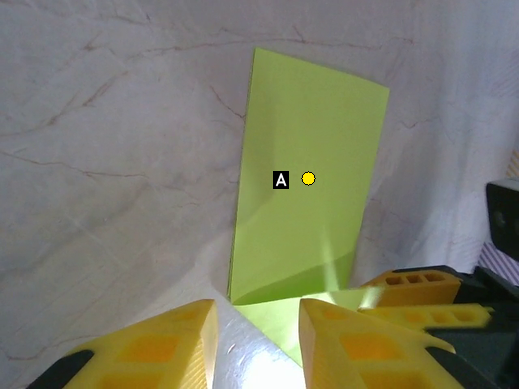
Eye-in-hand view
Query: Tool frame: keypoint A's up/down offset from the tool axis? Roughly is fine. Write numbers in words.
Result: Seventeen millimetres up
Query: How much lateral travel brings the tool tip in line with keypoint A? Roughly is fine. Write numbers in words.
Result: Twenty-three millimetres to the right
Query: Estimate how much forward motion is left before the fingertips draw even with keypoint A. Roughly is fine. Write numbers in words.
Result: Sixty-three millimetres
